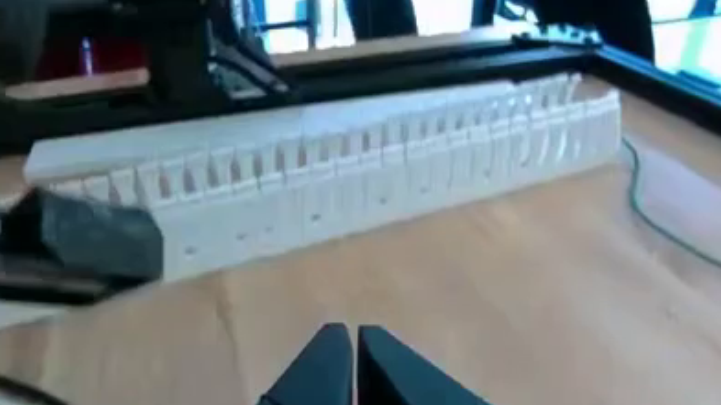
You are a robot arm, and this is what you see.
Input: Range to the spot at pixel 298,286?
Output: I'd estimate 30.0 cm.
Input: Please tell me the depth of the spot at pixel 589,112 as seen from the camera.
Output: Looks like 39.3 cm.
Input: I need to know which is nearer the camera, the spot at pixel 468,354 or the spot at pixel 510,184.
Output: Going with the spot at pixel 468,354.
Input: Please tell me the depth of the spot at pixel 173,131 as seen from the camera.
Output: Around 46.9 cm.
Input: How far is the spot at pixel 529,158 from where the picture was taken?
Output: Its depth is about 38.4 cm.
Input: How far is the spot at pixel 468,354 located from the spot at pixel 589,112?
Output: Looks like 20.5 cm.
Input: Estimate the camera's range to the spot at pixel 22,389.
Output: Around 23.5 cm.
